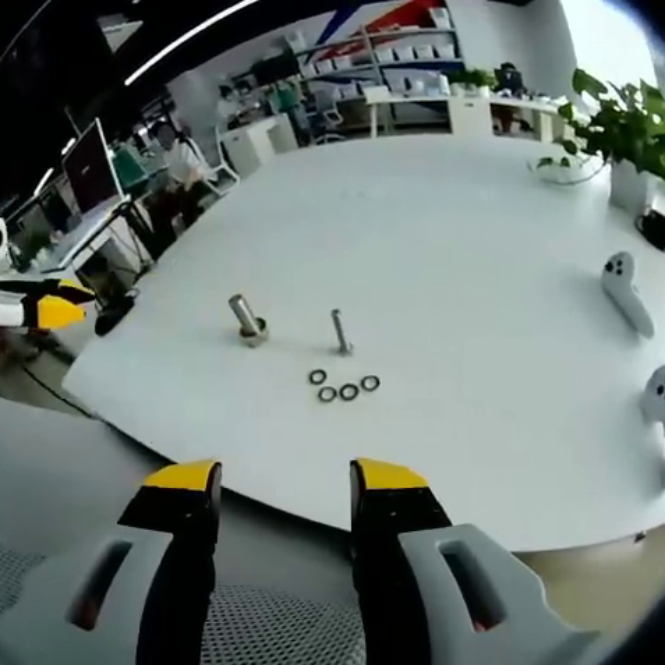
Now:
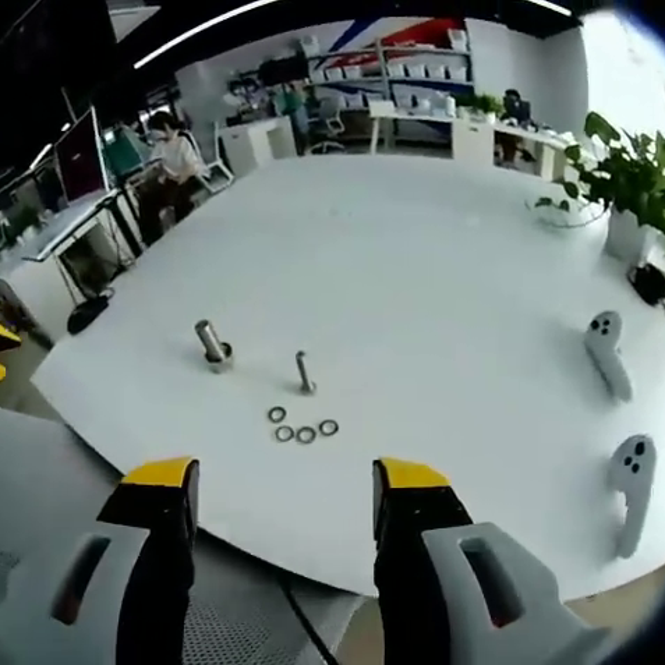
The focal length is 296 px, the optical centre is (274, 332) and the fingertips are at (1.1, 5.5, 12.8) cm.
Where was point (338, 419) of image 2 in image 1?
[378, 374]
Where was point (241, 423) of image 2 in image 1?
[282, 391]
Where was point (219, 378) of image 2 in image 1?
[255, 352]
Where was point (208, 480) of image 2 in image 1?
[253, 451]
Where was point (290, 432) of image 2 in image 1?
[333, 392]
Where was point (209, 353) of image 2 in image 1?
[244, 328]
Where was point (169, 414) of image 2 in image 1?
[208, 393]
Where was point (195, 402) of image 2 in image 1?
[234, 377]
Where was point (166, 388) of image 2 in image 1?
[203, 369]
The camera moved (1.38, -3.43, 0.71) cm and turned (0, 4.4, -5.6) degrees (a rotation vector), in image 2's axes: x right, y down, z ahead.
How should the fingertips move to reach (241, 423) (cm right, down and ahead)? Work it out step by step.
Same point in image 1: (282, 391)
Lens distortion: too large to triangulate
Depth ≈ 29.5 cm
Right of the camera ≈ -3.3 cm
Down from the camera ≈ 9.4 cm
From the fingertips = (right, down, depth) - fingertips = (-3.3, 9.4, 29.5) - (1.1, 5.5, 12.8) = (-4.4, 3.9, 16.7) cm
Between the fingers? no
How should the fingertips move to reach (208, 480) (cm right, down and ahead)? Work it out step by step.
Same point in image 1: (253, 451)
Lens distortion: too large to triangulate
Depth ≈ 25.6 cm
Right of the camera ≈ -6.4 cm
Down from the camera ≈ 14.3 cm
From the fingertips = (right, down, depth) - fingertips = (-6.4, 14.3, 25.6) - (1.1, 5.5, 12.8) = (-7.5, 8.8, 12.8) cm
Between the fingers? no
